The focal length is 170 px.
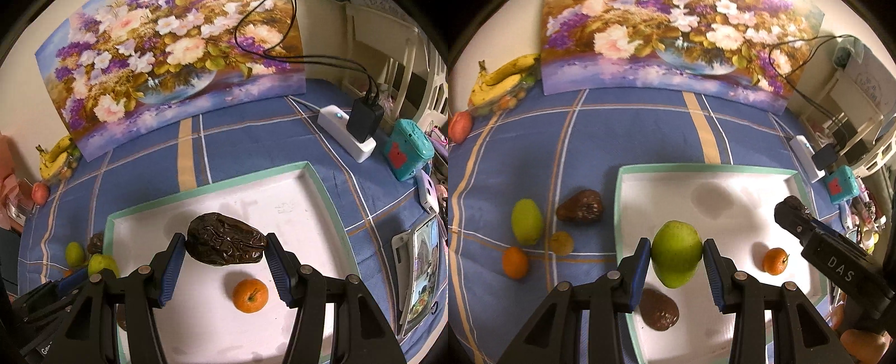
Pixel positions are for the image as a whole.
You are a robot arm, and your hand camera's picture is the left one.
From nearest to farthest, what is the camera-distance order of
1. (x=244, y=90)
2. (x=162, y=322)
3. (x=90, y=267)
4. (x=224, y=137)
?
1. (x=90, y=267)
2. (x=162, y=322)
3. (x=224, y=137)
4. (x=244, y=90)

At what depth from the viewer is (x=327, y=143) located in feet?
0.78

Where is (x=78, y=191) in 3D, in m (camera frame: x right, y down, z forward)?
(-0.346, -0.002, 0.303)

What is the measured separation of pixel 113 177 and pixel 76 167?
0.778 feet

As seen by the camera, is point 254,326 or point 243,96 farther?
point 243,96

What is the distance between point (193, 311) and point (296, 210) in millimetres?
169

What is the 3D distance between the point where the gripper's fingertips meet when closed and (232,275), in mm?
69

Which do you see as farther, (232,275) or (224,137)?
(224,137)

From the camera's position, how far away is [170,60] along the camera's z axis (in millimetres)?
241

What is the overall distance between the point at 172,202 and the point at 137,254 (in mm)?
89

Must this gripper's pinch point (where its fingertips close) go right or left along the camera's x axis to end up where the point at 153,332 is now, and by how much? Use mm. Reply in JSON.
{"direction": "left", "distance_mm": 24}

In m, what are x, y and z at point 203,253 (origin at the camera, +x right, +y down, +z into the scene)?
(-0.011, 0.037, 0.098)

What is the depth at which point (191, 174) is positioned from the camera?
0.803 ft

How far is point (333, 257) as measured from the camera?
155mm

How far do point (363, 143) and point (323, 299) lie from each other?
0.839ft

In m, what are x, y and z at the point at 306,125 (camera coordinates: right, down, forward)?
(0.149, -0.117, 0.264)

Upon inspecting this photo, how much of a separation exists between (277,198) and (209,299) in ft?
0.47

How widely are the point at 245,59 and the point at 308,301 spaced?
1.192 feet

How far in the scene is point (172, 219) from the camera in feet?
0.72

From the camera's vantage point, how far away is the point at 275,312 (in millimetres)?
141

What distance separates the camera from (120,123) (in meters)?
0.31

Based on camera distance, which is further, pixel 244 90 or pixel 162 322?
pixel 244 90

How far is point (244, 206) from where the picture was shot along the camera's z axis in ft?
0.69

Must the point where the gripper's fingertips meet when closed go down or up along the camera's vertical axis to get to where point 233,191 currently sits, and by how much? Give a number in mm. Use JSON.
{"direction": "up", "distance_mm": 38}

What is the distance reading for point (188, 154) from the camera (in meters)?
0.27

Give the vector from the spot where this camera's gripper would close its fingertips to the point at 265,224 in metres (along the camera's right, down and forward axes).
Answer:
(0.048, 0.001, 0.065)

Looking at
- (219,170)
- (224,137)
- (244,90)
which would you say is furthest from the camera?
(244,90)
